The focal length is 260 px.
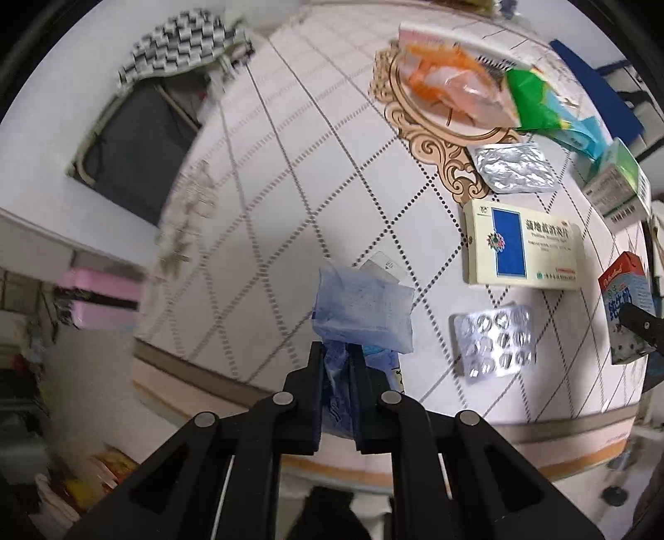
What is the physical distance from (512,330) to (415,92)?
248 millimetres

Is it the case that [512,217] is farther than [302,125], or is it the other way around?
[302,125]

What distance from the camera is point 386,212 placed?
0.615 ft

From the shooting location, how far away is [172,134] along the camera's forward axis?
0.653 metres

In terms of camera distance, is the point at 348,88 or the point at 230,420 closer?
the point at 230,420

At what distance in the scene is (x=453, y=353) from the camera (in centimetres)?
16.0

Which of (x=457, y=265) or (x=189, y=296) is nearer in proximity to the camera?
(x=457, y=265)

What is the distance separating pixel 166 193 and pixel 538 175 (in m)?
1.044

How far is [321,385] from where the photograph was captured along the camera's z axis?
8.5 centimetres

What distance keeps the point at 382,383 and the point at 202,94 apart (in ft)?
3.593

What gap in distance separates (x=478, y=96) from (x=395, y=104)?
0.090 m

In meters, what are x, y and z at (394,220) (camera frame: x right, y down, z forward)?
(0.046, -0.046, 0.185)

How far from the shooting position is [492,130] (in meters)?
0.185

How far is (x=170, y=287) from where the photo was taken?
210 mm

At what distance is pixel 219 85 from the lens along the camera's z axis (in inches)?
24.12

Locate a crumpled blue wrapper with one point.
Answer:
(363,310)

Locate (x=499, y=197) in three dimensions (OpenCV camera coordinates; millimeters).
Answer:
(140, -71, 173)

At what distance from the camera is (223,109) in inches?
9.85
